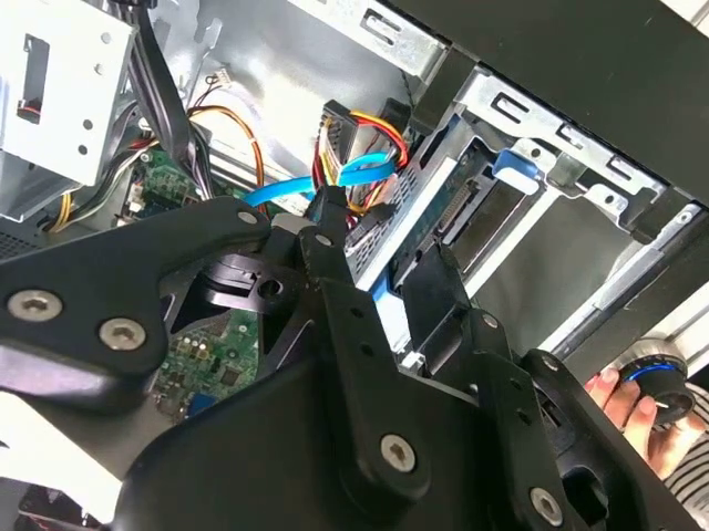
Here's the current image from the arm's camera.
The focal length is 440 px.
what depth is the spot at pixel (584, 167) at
166mm

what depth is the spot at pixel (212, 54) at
285mm

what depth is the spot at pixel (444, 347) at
125mm

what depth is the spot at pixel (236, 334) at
391mm

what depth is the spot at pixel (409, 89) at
291mm

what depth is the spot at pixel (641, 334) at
177mm

